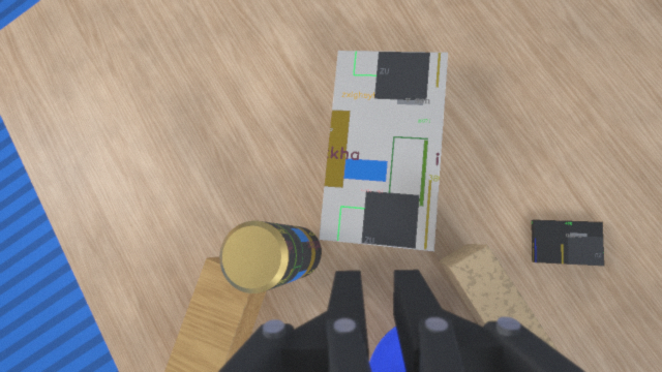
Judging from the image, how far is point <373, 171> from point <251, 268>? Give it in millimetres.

149 mm

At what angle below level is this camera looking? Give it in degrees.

78 deg

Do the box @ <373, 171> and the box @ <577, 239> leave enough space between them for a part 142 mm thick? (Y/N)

N

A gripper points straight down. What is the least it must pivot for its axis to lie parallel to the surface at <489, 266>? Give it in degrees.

90 deg

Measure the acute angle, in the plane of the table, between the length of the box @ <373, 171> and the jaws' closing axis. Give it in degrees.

83 deg

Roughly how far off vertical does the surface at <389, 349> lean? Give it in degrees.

39 deg

